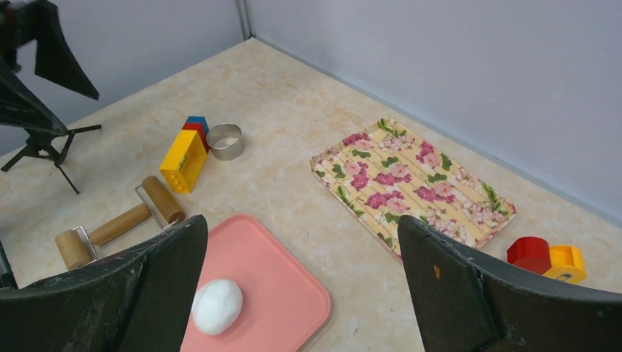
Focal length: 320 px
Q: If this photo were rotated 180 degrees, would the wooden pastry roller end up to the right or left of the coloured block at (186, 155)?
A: Right
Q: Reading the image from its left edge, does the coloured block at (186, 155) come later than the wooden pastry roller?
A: Yes
